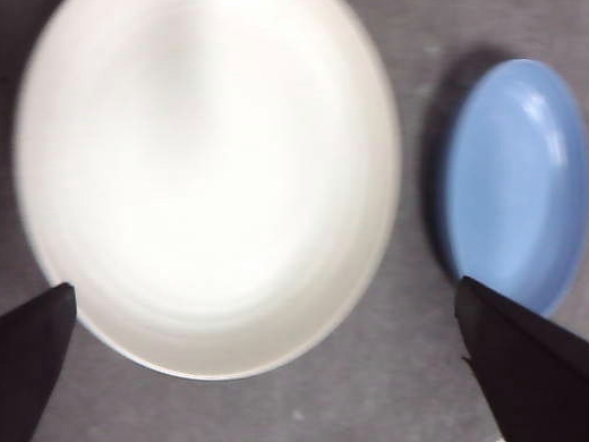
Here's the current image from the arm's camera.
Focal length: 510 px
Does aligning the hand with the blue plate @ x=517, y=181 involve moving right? Yes.
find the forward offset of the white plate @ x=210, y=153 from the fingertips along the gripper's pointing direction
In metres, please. 0.138 metres.
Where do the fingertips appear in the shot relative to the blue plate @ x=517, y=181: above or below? Below.
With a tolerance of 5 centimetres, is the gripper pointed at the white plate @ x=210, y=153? Yes.
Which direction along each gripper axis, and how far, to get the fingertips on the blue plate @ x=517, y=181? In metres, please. 0.198 metres to the right, 0.082 metres down and 0.279 metres forward.
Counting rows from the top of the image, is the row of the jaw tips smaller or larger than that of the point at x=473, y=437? Smaller.
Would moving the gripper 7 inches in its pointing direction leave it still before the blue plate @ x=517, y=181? Yes.
